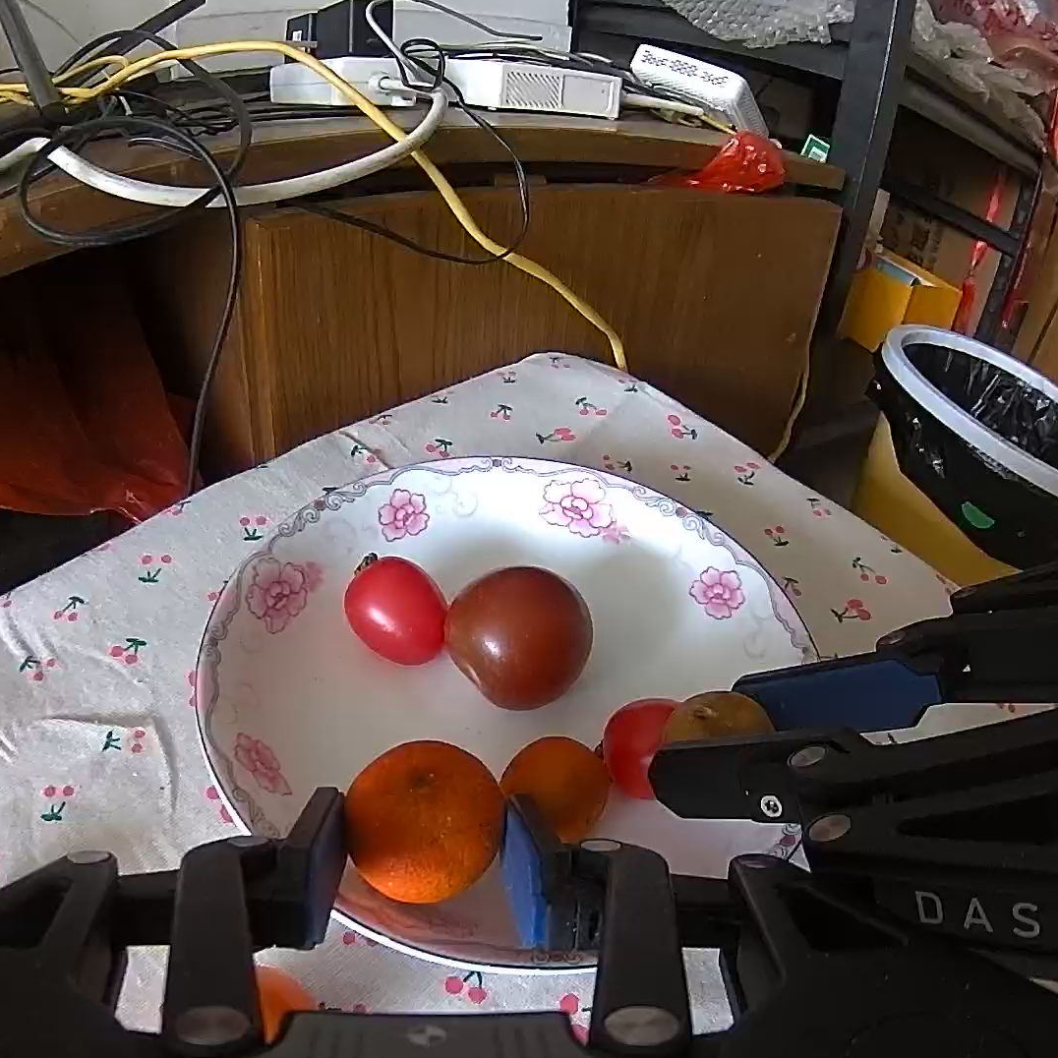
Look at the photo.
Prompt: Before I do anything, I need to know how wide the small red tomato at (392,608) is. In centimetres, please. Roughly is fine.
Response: 3 centimetres

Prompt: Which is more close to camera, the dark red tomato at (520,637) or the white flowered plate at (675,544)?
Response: the dark red tomato

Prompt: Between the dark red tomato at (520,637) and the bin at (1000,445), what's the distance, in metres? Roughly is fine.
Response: 0.40 metres

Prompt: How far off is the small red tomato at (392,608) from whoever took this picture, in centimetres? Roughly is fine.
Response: 21 centimetres

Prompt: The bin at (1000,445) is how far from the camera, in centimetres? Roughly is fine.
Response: 35 centimetres

